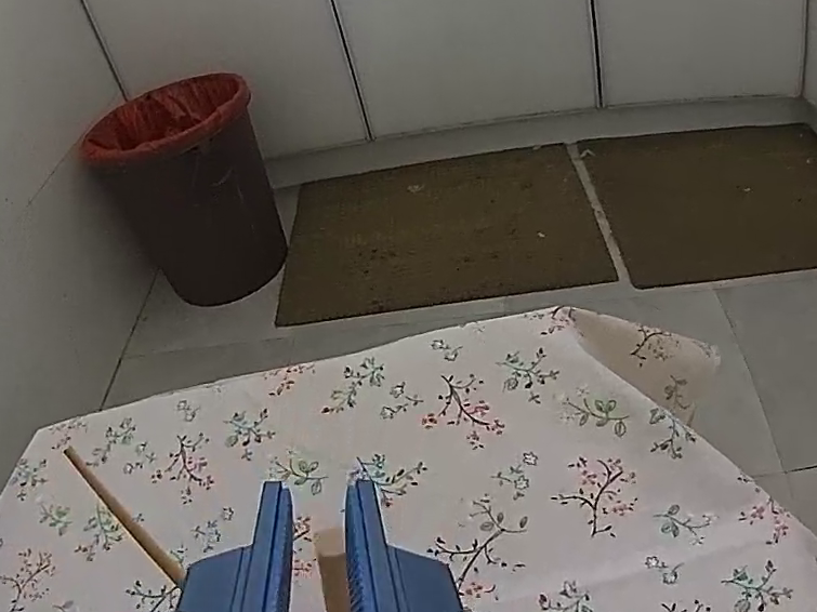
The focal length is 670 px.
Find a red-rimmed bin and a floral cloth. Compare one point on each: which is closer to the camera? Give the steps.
Red-rimmed bin: at (175, 156), depth ≈ 84.8 cm
Floral cloth: at (536, 454), depth ≈ 40.7 cm
Comparison: 40.7 < 84.8
Closer: floral cloth
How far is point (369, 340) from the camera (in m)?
0.902
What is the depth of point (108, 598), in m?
0.416
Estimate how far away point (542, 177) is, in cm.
105.6
